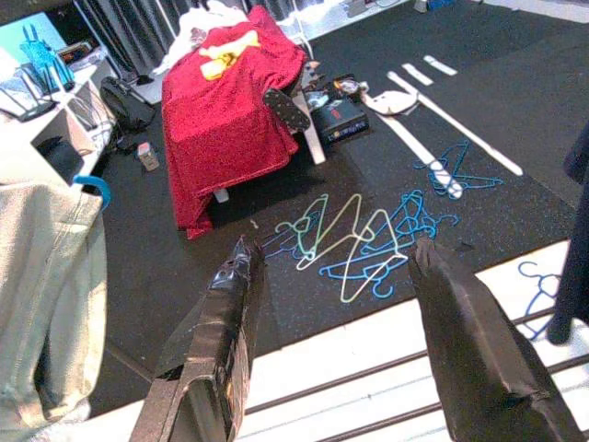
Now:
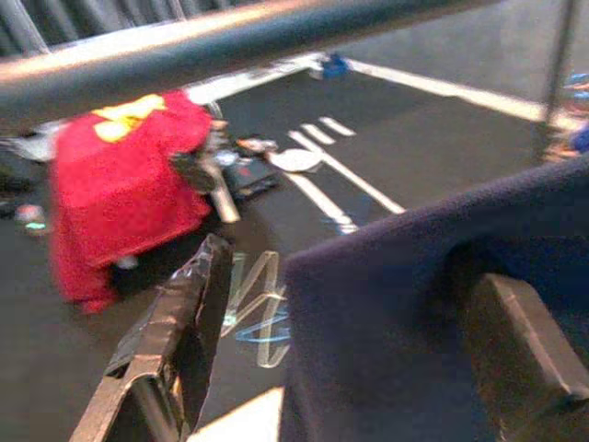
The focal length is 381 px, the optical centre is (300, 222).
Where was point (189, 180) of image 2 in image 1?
[280, 117]
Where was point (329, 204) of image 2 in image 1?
[421, 149]
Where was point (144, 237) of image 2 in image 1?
[237, 172]
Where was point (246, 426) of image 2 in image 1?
[321, 349]
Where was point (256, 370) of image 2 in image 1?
[334, 302]
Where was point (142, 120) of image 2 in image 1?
[237, 57]
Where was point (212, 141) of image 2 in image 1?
[304, 79]
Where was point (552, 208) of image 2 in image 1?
moved
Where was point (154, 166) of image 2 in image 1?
[248, 103]
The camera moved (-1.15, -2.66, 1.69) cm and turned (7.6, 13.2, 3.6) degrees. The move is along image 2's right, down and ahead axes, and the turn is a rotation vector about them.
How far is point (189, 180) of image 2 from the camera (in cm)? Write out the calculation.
In image 1: (280, 117)
Lens distortion: small
Without the rotation = (280, 117) rotated by (-7.6, -13.2, -3.6) degrees = (186, 171)
Shift in y = 171 − 180 = -9 px, too small to triangulate
Depth ≈ 111.6 cm
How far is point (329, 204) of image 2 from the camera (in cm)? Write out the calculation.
In image 1: (421, 149)
Lens distortion: small
Without the rotation = (421, 149) rotated by (-7.6, -13.2, -3.6) degrees = (325, 198)
Shift in y = 198 − 204 = -6 px, too small to triangulate
Depth ≈ 146.8 cm
